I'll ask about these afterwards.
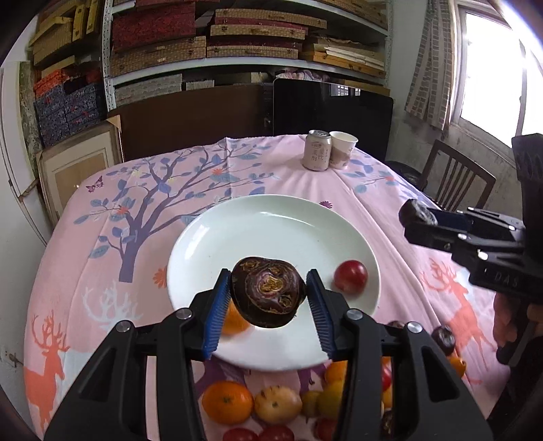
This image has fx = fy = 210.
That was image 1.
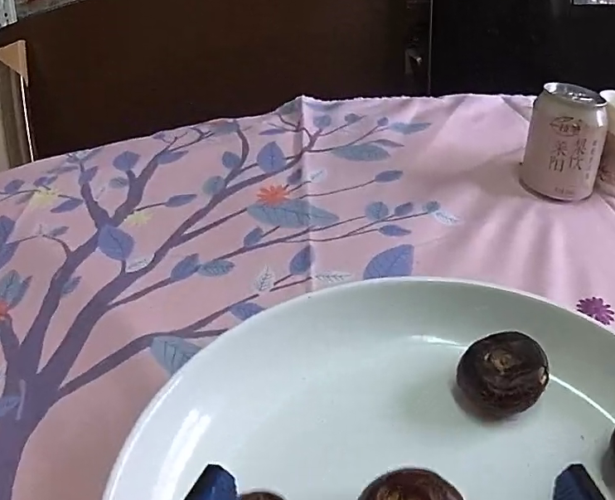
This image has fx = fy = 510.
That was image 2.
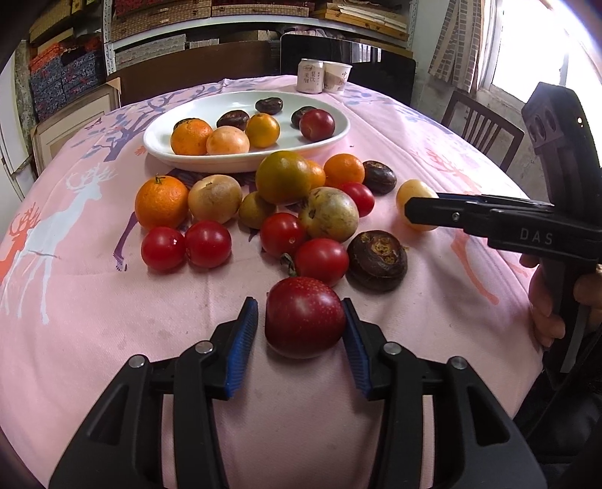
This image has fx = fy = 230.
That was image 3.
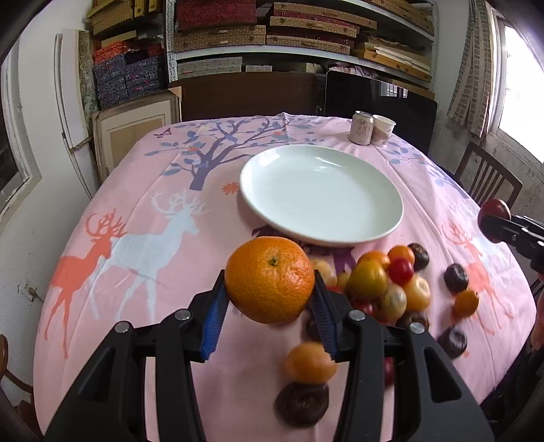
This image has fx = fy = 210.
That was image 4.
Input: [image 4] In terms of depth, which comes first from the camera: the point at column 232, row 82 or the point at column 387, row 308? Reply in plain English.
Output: The point at column 387, row 308, by the look of it.
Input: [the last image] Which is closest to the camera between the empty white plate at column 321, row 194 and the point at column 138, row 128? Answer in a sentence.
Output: The empty white plate at column 321, row 194 is closest.
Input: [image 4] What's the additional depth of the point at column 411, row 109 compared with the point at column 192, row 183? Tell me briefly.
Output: 72.0 cm more distance.
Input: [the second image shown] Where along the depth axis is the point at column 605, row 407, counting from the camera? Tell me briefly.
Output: 20.0 cm, roughly.
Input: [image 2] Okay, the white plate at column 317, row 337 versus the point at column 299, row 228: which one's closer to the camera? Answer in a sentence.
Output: The white plate at column 317, row 337 is the nearer one.
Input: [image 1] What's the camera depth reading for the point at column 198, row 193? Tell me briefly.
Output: About 40.0 cm.
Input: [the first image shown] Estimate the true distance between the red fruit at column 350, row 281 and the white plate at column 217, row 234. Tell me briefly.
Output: ~18.8 cm
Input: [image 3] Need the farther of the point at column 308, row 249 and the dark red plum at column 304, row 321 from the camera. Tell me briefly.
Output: Probably the point at column 308, row 249.
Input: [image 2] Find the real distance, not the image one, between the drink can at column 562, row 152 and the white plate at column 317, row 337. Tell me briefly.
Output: Around 26.5 cm, point to point.
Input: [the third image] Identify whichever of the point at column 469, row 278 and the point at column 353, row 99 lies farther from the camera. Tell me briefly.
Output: Farther: the point at column 353, row 99
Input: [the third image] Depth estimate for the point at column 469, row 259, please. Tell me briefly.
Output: 15.7 cm or so.
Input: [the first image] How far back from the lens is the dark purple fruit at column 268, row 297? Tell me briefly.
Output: Estimated at 10.3 cm.
